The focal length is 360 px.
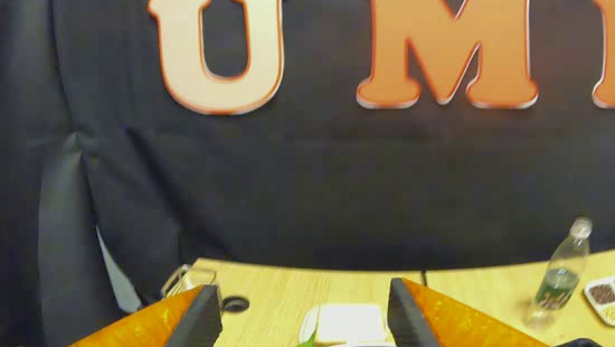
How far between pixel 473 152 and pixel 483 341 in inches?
20.74

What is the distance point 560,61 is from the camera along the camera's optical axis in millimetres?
416

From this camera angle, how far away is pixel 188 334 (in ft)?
0.32

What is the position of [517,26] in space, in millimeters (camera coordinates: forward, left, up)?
(417, -317, 236)

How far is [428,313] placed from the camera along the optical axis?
0.11 m

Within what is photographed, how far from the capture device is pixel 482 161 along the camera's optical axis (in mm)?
550

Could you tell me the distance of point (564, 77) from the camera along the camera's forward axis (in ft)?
1.40

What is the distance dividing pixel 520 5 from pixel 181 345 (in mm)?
572

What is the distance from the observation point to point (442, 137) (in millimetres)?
557

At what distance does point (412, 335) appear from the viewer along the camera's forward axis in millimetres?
100

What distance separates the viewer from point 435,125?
1.814 feet

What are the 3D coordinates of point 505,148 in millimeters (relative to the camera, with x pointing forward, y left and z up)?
(521, -329, 38)

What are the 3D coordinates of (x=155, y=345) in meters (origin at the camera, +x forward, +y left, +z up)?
(0.086, 0.043, -0.058)

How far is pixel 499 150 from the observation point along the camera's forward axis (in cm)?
52.7
